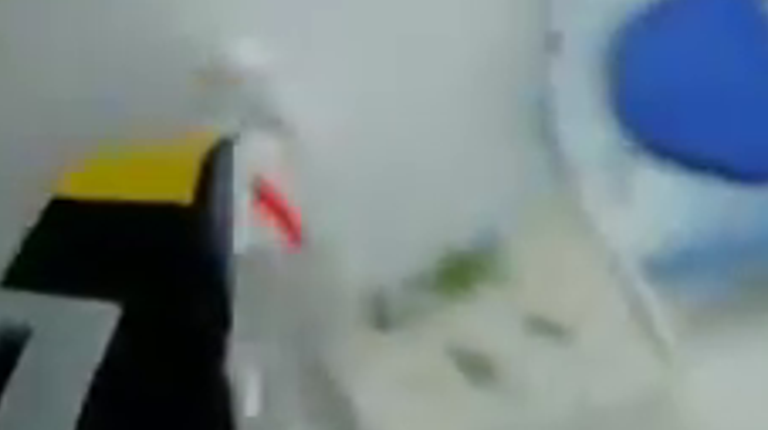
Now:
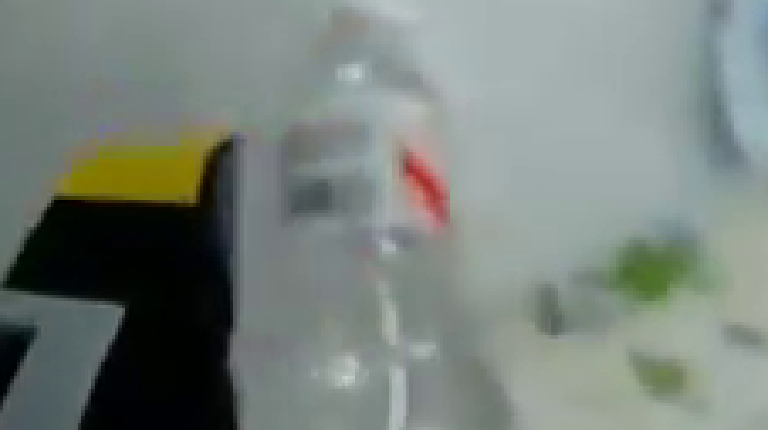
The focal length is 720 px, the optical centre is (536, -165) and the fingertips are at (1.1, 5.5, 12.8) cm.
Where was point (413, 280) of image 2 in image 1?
[265, 290]
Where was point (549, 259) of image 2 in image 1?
[386, 268]
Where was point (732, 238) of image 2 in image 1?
[531, 241]
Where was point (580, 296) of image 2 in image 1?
[407, 299]
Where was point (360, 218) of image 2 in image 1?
[232, 238]
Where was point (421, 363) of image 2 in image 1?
[270, 363]
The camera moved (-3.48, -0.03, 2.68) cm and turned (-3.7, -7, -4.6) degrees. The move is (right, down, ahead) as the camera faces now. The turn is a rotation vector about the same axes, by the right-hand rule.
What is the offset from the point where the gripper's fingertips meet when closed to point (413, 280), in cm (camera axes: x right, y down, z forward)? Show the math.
In image 1: (265, 290)
Lens distortion: too large to triangulate
Depth ~ 16.2 cm
Right of the camera ~ -3.3 cm
Down from the camera ~ 11.7 cm
From the fingertips = (right, down, depth) - fingertips = (-3.3, 11.7, 16.2) - (1.1, 5.5, 12.8) = (-4.4, 6.2, 3.4) cm
If I closed now, would that point be between the fingertips? no
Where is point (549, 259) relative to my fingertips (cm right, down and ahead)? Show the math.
In image 1: (386, 268)
Lens distortion: too large to triangulate
Depth ~ 20.3 cm
Right of the camera ~ 0.4 cm
Down from the camera ~ 13.6 cm
From the fingertips = (right, down, depth) - fingertips = (0.4, 13.6, 20.3) - (1.1, 5.5, 12.8) = (-0.7, 8.1, 7.5) cm
If I closed now, would that point be between the fingertips? no
